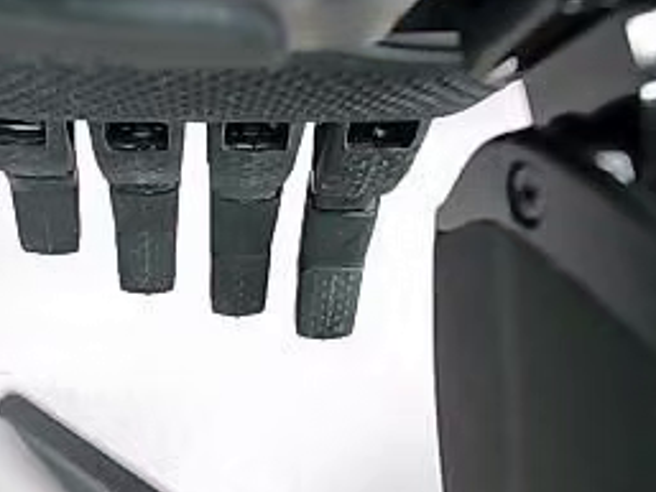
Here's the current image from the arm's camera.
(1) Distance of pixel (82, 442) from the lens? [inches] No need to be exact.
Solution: 25 inches
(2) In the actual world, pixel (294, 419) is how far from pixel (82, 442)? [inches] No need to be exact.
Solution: 19 inches
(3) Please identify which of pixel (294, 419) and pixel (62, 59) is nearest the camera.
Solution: pixel (62, 59)
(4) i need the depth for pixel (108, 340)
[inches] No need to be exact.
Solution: 30 inches
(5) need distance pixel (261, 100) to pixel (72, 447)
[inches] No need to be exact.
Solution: 24 inches
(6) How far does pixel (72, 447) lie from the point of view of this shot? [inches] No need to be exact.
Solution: 24 inches
